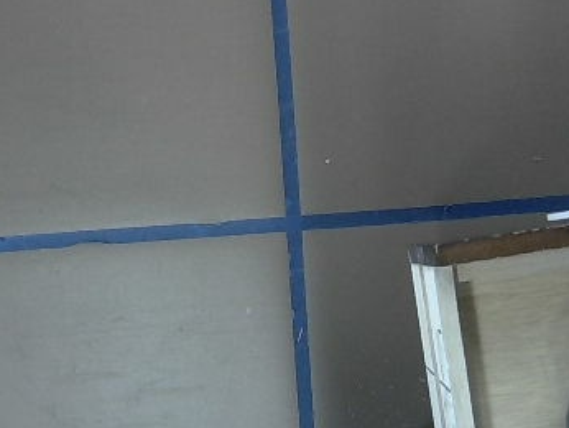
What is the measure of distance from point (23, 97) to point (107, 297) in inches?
5.37

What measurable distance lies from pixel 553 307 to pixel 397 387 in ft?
0.505

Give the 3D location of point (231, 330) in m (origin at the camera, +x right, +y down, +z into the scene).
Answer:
(-0.035, 0.076, 0.502)

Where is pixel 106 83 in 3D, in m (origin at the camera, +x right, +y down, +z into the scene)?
(-0.112, -0.082, 0.494)

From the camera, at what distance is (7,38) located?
1.615ft

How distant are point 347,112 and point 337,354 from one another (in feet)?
0.516

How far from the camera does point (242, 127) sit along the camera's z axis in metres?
0.495

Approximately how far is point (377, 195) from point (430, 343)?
151 mm

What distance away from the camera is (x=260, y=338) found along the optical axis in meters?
0.503

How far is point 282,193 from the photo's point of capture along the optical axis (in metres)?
0.497

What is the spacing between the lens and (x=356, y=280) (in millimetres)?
500

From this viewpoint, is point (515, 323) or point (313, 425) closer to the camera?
point (515, 323)

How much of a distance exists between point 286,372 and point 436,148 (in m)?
0.175

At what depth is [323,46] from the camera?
0.492m

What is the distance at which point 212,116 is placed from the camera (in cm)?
49.5

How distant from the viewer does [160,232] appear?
19.63 inches

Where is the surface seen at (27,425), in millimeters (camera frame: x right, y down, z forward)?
(-171, 141, 506)

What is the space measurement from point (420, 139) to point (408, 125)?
0.011 metres

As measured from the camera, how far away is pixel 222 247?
499mm

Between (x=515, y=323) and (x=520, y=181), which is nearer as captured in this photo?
(x=515, y=323)

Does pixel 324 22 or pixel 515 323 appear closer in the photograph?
pixel 515 323
